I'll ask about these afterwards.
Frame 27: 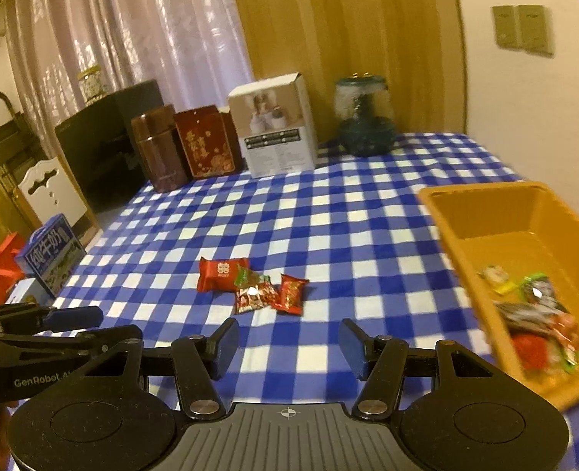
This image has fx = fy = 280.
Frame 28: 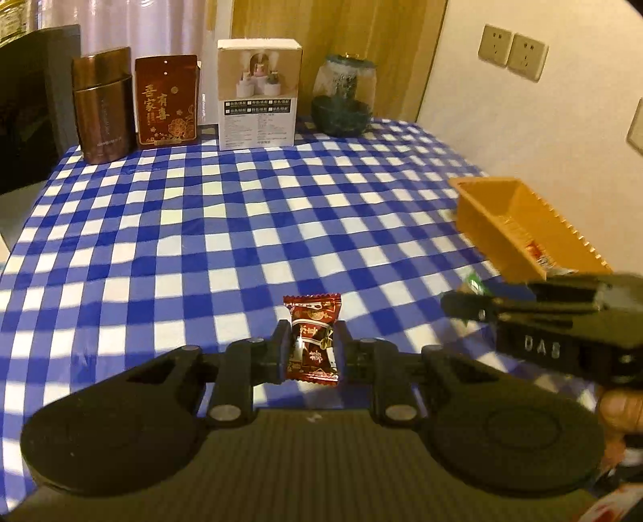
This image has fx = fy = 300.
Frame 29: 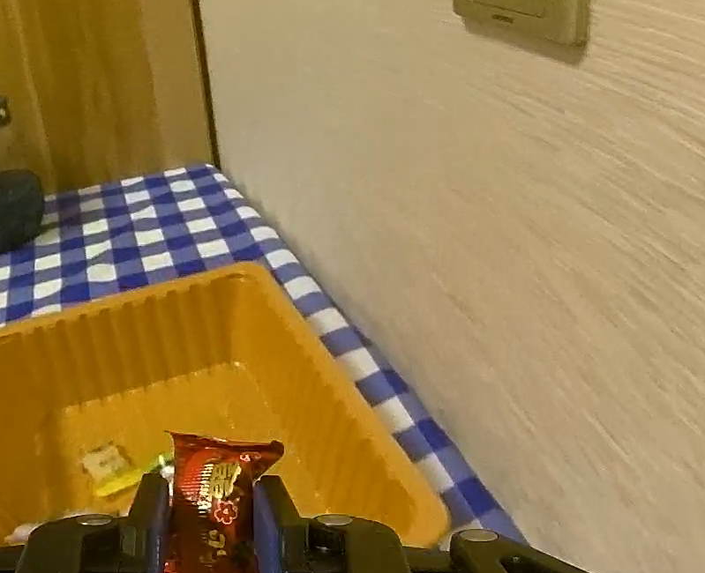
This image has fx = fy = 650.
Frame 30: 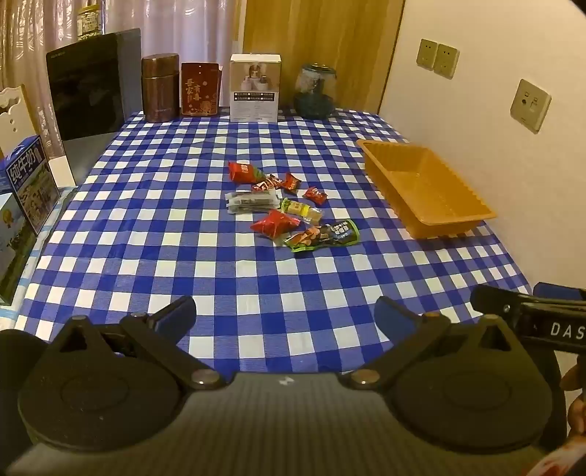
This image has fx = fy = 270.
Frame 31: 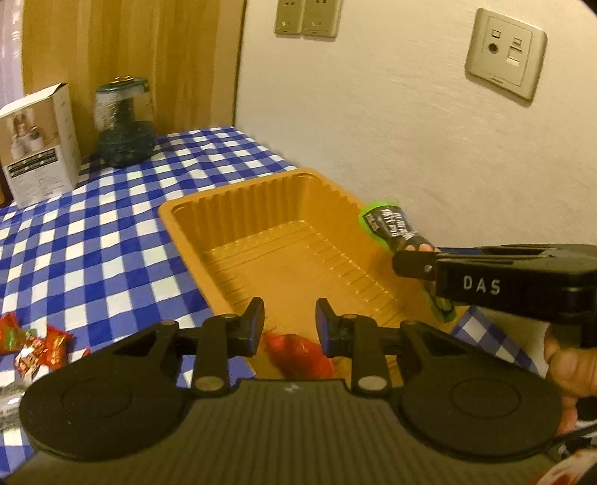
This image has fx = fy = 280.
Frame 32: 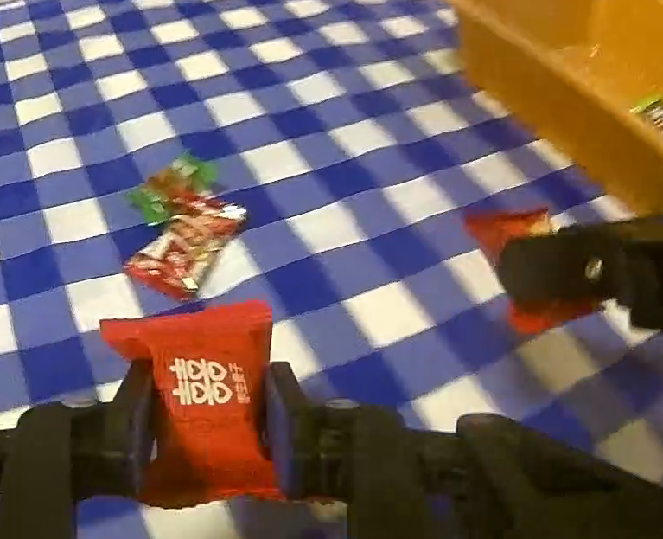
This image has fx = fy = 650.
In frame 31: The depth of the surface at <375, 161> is 38 centimeters.
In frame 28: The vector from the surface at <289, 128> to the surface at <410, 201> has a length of 24 centimeters.
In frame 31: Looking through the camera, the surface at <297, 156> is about 52 centimeters away.
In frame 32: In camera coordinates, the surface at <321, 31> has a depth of 45 centimeters.
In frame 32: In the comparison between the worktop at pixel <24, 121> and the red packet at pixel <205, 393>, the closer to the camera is the red packet.
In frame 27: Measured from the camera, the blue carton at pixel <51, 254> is 70 centimeters away.
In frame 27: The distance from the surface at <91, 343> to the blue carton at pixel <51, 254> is 86 centimeters.
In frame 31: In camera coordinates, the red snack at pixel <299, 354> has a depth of 19 centimeters.
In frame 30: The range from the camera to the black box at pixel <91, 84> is 68 centimeters.
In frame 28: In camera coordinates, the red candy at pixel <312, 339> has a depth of 15 centimeters.
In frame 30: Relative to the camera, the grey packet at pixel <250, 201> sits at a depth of 44 centimeters.
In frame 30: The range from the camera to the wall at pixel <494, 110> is 43 centimeters.
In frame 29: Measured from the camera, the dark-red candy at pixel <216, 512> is 13 centimeters away.
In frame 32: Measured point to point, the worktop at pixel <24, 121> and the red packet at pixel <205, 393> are 28 centimeters apart.
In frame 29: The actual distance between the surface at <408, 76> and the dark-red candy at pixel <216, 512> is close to 29 centimeters.
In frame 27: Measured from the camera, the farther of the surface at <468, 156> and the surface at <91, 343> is the surface at <468, 156>.
